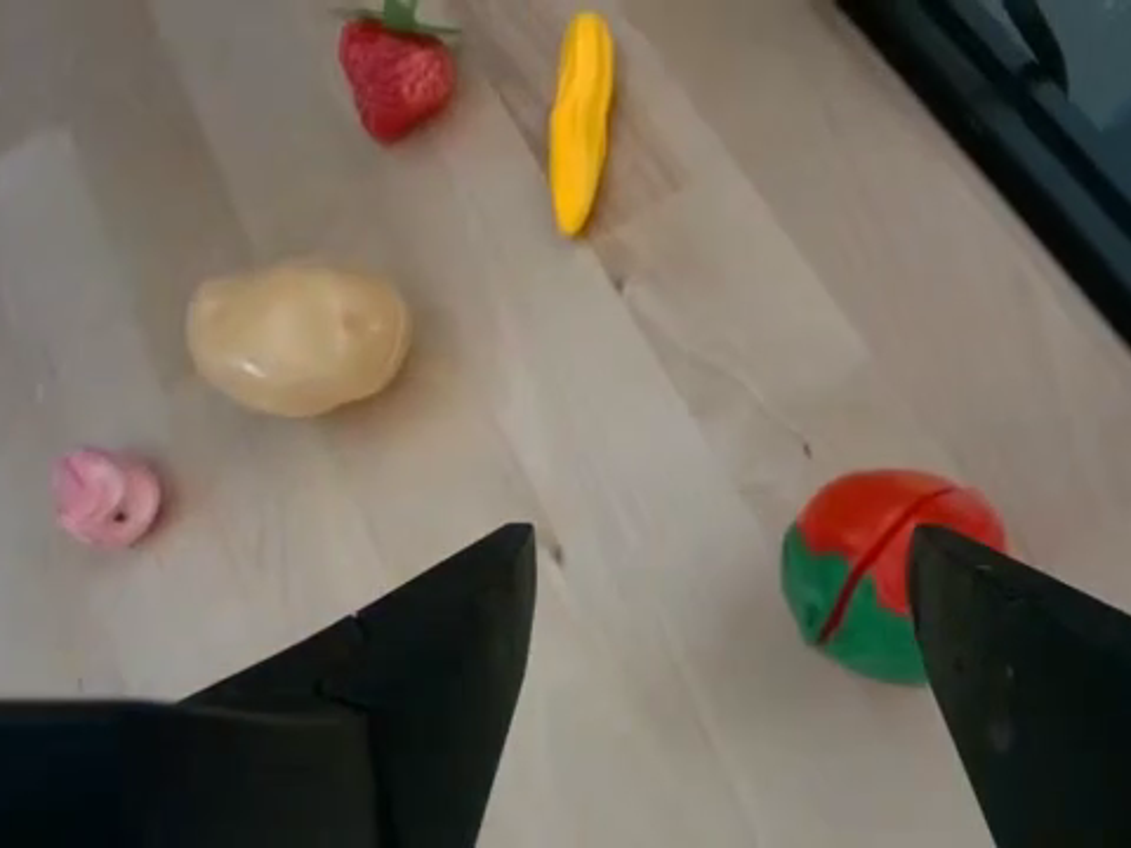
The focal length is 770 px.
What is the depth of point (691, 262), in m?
0.208
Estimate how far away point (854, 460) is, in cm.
18.6
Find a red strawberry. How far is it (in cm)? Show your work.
Location: (397, 57)
Edges: (353, 85), (448, 49)
Size in the image = sqrt((448 - 353)^2 + (85 - 49)^2) = 102 px
Physical size: about 2.9 cm
Distance = focal length * physical size / size in the image = 770 * 2.9 / 102 = 21.9 cm
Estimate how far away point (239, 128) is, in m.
0.257
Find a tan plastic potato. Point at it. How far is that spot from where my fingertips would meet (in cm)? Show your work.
Where the fingertips would meet: at (728, 566), depth: about 11.0 cm
Tan plastic potato: at (298, 328), depth: about 19.3 cm
Ahead = object depth - fingertip depth = 19.3 - 11.0 = 8.3 cm
Right of the fingertips: about -10.1 cm
Down from the fingertips: about -4.5 cm
Straight-line distance = sqrt(ahead^2 + right^2 + down^2) = sqrt(8.3^2 + (-10.1)^2 + (-4.5)^2) = 13.8 cm
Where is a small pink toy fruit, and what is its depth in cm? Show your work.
Location: (109, 493)
Edges: (92, 545), (114, 456)
Size in the image = sqrt((114 - 92)^2 + (545 - 456)^2) = 92 px
Physical size: about 2.8 cm
Distance = focal length * physical size / size in the image = 770 * 2.8 / 92 = 23.4 cm
